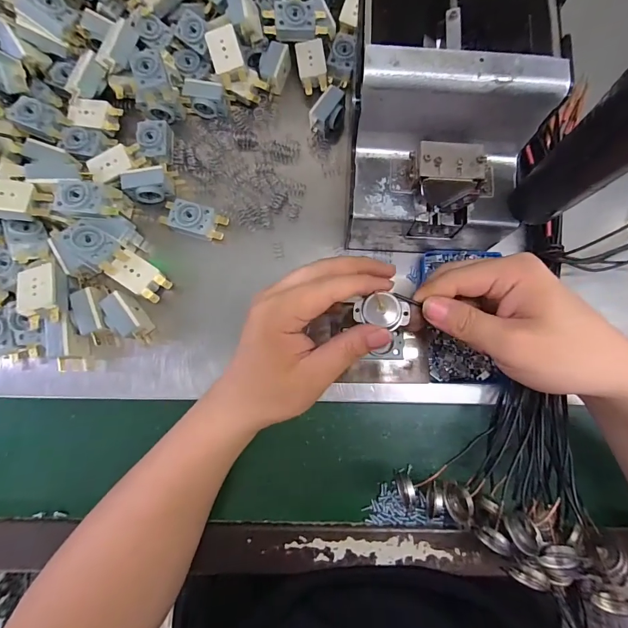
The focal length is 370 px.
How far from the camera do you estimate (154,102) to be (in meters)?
0.33

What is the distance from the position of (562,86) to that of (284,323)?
0.21 m

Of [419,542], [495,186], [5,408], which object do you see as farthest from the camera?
[5,408]

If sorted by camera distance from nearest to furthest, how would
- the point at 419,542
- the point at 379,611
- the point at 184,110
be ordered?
the point at 379,611 < the point at 419,542 < the point at 184,110

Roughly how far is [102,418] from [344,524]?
39.3cm

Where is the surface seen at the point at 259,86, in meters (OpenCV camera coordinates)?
(-0.051, -0.219, 0.343)

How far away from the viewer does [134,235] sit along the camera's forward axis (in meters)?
0.33

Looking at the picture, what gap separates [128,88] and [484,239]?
1.177 ft

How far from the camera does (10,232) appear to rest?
12.48 inches

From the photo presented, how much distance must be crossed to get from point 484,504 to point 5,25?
1.833ft

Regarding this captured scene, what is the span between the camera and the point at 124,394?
326mm

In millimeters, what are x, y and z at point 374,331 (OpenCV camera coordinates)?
(38, 10, 226)

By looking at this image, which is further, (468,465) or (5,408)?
(5,408)

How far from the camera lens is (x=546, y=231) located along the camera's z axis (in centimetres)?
30.1

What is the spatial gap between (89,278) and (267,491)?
0.24 m

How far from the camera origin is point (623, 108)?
0.14 metres

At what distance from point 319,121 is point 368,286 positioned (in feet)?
0.62

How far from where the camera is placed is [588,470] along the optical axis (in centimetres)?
30.8

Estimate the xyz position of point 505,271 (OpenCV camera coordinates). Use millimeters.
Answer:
(115, -26, 210)

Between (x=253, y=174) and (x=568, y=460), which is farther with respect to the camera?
(x=253, y=174)

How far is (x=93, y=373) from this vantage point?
13.01 inches

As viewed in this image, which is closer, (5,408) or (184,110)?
(184,110)

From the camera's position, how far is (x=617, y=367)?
0.20 m
